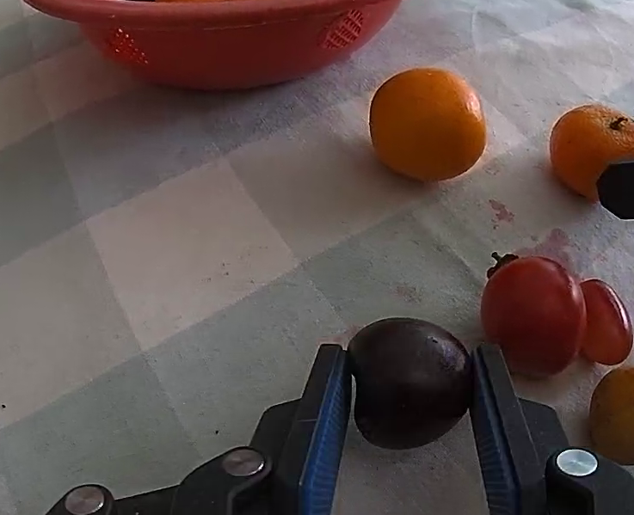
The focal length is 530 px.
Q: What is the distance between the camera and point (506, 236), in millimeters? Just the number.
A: 168
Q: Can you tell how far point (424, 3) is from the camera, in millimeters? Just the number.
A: 249
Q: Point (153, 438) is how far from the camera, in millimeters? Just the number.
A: 129
